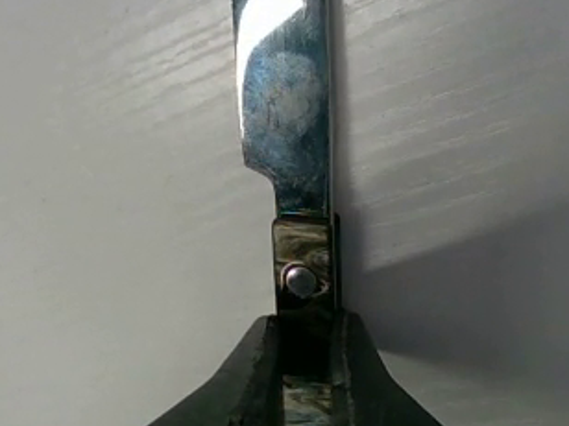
[request] camera to the point at x=342, y=391 distance pls
[reply] 10.2 centimetres
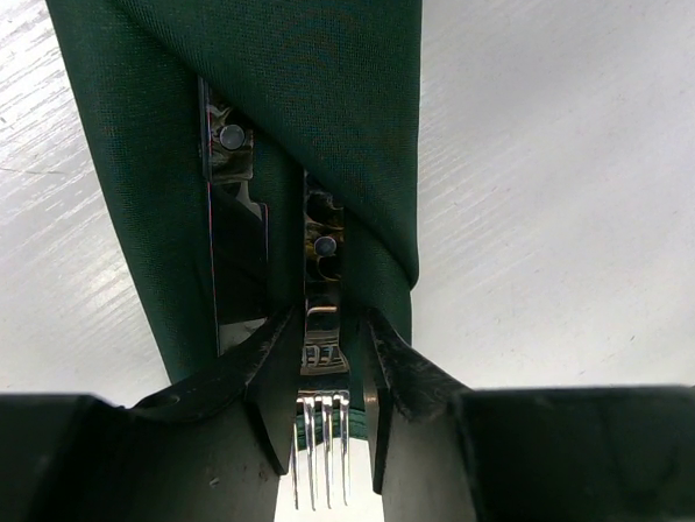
[request] camera to the point at x=440, y=185 distance pls
[reply] 15.3 centimetres
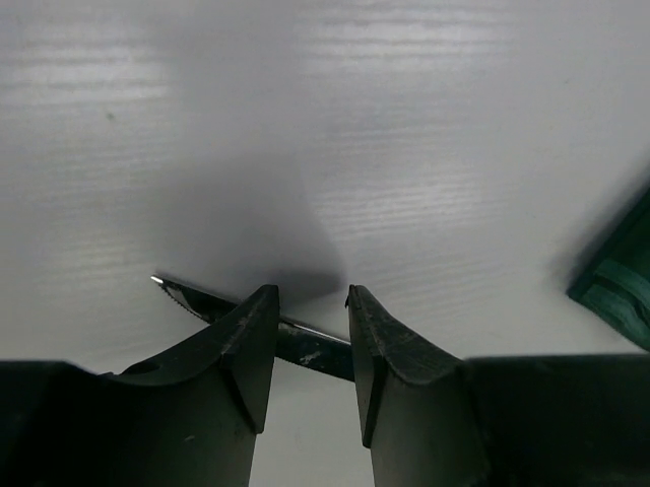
[request] camera to the point at x=630, y=295 distance pls
[reply] 16.4 centimetres
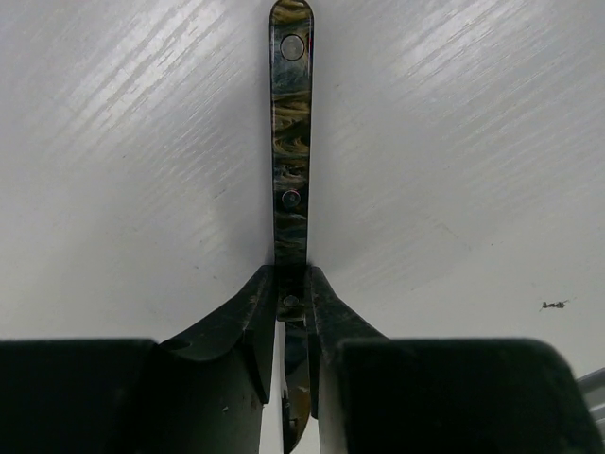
[request] camera to the point at x=488, y=137 distance pls
[reply] 12.7 centimetres
